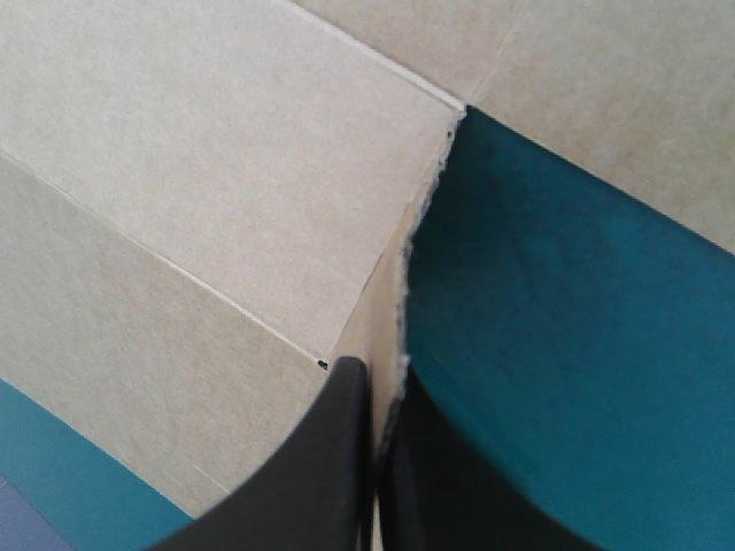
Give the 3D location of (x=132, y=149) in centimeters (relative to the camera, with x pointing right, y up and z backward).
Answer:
(-8.4, 3.6, -20.5)

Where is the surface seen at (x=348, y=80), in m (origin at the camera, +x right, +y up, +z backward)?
(-0.005, 0.046, -0.155)

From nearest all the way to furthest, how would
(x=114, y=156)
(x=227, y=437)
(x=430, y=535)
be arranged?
(x=430, y=535), (x=114, y=156), (x=227, y=437)

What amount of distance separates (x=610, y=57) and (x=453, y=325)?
9.5cm

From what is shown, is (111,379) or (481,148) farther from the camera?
(111,379)

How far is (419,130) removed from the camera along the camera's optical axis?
15.2cm

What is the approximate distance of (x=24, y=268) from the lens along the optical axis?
0.292 m

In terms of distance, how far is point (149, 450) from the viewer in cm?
35.0

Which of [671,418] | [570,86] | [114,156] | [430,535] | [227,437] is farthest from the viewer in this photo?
[227,437]

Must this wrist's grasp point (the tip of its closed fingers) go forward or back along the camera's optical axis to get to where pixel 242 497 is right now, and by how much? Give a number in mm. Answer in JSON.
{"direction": "back", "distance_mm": 53}

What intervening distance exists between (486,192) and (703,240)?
0.172 ft

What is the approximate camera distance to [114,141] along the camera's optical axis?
0.207 meters

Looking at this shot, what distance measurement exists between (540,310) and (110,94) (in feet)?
0.519

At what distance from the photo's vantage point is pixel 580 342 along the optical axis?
168 millimetres

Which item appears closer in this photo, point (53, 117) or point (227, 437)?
point (53, 117)

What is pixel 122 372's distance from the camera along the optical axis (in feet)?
1.001

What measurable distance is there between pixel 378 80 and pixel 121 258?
0.490 feet

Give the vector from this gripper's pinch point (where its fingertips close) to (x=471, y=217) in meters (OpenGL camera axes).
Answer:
(0.029, 0.041, -0.039)

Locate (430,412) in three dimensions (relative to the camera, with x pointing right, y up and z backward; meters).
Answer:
(0.011, -0.027, -0.095)

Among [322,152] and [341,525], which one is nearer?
[341,525]

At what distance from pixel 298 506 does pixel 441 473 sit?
0.020 metres

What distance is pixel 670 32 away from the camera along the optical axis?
11.6cm

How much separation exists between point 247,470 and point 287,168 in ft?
0.607

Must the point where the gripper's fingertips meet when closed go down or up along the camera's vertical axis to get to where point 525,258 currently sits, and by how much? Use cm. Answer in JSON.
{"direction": "up", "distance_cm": 2.9}

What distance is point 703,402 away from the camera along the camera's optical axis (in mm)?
159

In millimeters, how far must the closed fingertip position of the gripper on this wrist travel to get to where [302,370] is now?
103

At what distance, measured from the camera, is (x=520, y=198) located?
0.151 metres
